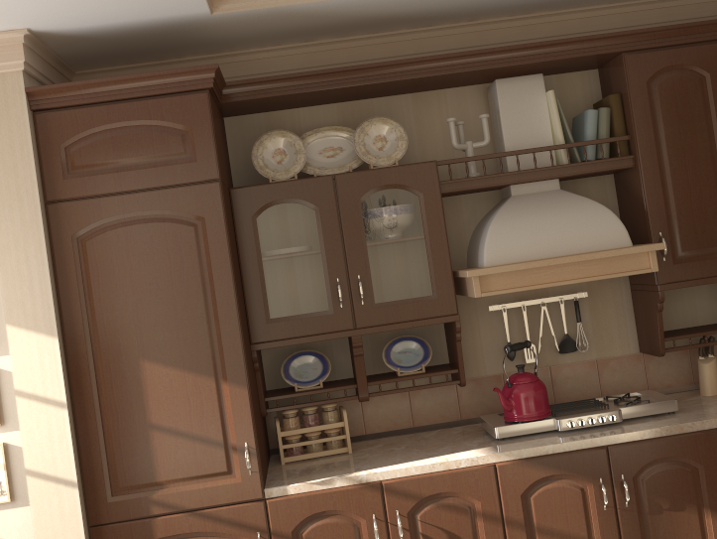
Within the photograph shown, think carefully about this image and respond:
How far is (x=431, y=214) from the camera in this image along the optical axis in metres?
3.39

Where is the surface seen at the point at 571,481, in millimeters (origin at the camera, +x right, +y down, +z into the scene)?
(752, 748, 3128)

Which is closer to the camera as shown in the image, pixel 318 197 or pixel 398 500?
pixel 398 500

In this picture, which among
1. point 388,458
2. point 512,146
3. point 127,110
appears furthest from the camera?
point 512,146

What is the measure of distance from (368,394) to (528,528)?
2.53 feet

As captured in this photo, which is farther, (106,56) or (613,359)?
(613,359)

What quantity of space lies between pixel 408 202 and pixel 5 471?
1715 millimetres

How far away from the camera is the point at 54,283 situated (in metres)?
3.01

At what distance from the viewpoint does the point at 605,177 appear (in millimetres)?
3743

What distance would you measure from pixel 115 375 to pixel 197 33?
1.29m

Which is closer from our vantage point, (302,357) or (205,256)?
(205,256)

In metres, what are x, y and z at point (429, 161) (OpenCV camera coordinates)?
(0.28, -0.42, 3.40)

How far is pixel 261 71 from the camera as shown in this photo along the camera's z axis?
363 cm

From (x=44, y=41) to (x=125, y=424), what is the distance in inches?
54.3

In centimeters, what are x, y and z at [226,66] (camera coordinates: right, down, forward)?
(-55, -84, 363)

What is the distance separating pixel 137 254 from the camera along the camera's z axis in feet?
9.94

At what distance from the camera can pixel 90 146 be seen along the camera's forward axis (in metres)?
3.02

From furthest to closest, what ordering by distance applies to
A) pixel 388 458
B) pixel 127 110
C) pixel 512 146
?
pixel 512 146 → pixel 388 458 → pixel 127 110

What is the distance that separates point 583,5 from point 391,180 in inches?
45.4

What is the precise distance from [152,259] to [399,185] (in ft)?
3.22

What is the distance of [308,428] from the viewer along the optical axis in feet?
11.2

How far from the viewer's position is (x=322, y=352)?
3.67m

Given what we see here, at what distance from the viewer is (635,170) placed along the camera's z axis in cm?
350
